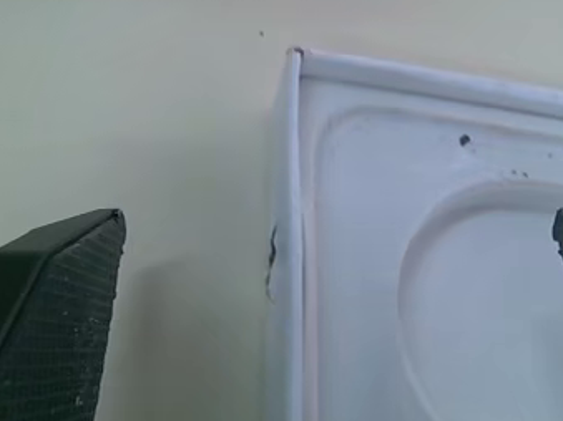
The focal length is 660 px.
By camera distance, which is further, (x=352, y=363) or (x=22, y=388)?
(x=352, y=363)

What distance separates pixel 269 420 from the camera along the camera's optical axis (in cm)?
10.9

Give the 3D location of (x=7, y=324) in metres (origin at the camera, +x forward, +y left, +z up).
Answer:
(0.064, 0.027, -0.011)

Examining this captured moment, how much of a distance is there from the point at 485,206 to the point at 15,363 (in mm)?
97

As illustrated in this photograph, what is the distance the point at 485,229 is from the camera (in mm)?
131

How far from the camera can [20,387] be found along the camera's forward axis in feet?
0.213

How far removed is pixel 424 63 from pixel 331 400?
0.273ft

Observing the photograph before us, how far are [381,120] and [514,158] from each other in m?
0.030

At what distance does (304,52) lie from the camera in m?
0.129

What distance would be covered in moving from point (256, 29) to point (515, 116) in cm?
6.0

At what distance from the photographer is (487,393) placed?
12.0cm

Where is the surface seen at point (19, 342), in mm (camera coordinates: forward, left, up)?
(65, 26, -13)

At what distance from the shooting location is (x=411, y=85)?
5.54 inches

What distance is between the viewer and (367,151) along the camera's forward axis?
0.415 feet

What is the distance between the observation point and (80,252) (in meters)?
0.082

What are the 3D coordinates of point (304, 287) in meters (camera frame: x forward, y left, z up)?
(0.117, -0.004, -0.014)

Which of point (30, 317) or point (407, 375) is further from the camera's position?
point (407, 375)

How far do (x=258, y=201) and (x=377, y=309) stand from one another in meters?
0.030

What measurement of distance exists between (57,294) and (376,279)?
0.205 feet

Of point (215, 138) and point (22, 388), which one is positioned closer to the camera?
point (22, 388)

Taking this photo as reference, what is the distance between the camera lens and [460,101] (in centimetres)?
14.5
